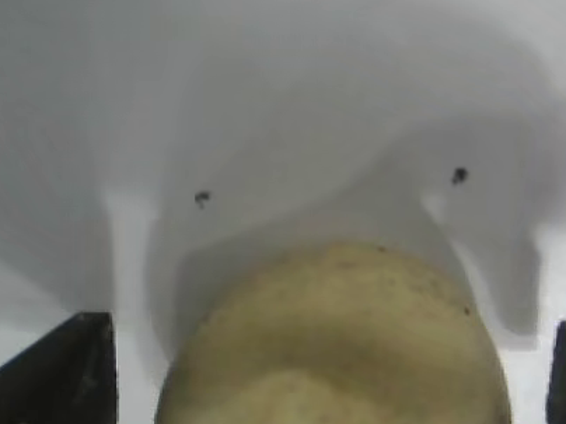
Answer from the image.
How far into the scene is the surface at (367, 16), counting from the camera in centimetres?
12.4
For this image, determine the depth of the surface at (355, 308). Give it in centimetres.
11.6
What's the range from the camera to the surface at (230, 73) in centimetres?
12.9
